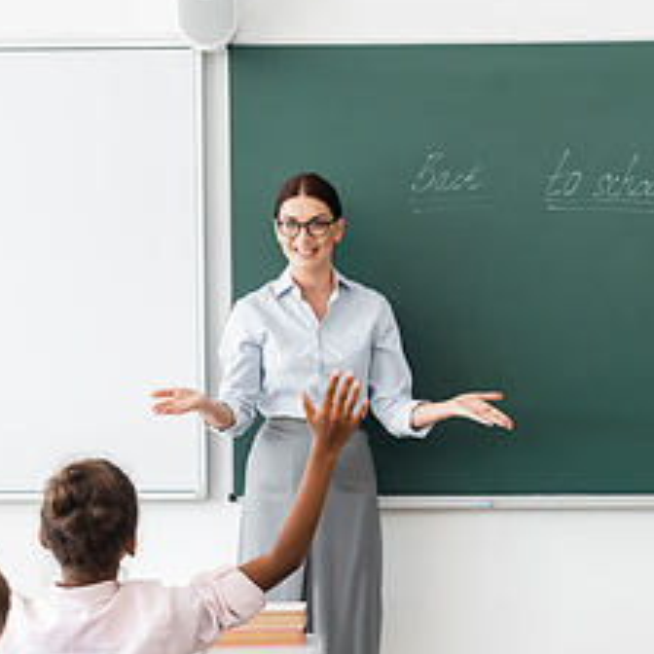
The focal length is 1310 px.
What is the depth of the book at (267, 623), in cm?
291.6
